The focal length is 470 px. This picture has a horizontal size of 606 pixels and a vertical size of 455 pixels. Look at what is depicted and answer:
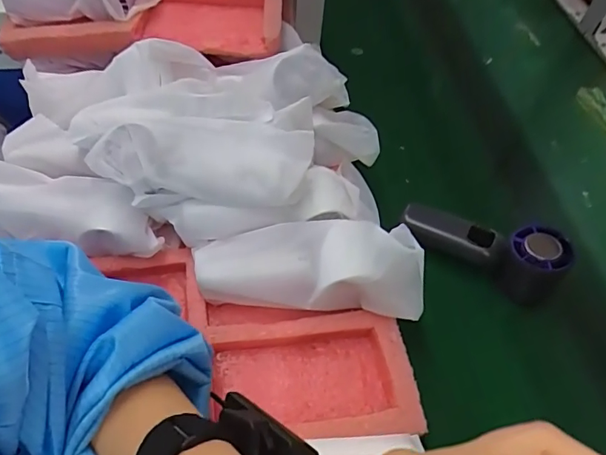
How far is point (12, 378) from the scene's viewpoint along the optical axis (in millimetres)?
197

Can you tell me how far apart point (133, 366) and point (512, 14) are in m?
0.93

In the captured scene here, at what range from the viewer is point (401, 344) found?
1.303ft

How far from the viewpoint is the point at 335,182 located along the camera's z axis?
17.51 inches

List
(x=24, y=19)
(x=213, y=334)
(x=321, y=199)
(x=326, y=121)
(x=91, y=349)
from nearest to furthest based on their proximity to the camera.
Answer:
(x=91, y=349) → (x=213, y=334) → (x=321, y=199) → (x=326, y=121) → (x=24, y=19)

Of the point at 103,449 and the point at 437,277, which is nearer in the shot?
the point at 103,449

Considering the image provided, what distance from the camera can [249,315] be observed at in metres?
0.41

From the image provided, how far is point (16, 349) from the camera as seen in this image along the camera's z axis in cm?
19.8

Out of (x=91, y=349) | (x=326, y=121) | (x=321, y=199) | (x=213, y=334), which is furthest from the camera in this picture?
(x=326, y=121)

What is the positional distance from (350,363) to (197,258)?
0.16m

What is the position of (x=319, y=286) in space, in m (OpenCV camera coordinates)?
(0.013, 0.049, 0.391)

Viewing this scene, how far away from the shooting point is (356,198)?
438mm

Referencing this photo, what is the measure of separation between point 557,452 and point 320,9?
58.0cm

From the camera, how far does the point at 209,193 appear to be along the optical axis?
0.41 m

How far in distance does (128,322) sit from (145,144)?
0.17 metres

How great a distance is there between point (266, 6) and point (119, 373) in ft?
1.40

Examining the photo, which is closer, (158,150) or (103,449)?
(103,449)

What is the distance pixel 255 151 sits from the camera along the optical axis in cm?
41.0

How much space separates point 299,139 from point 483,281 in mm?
238

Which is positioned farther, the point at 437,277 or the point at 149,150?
the point at 437,277

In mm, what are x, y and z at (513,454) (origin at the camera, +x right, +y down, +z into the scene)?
(74, 80, 173)

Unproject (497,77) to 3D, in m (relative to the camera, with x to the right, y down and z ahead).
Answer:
(0.260, -0.201, 0.658)

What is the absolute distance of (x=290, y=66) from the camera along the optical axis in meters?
0.45
